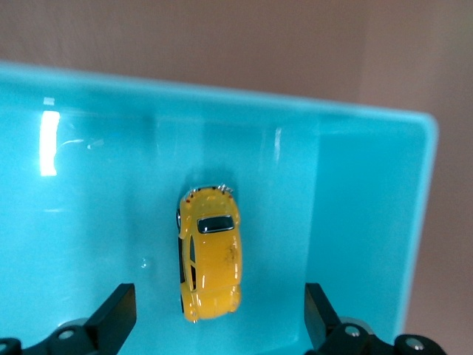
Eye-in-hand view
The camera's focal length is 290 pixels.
**Question:** What is the distance between the camera and the car at [211, 261] in centimeters? No need to be exact. Digits only.
**Answer:** 19

**Question:** What size is the car at [211, 261] along its longest edge in centimeters? No need to be exact. Digits only.
**Answer:** 9

**Question:** Estimate the car at [211, 261]'s real width, not how big it looks in the image. Report lengths in centimeters. No need to be exact. Digits only.
**Answer:** 4

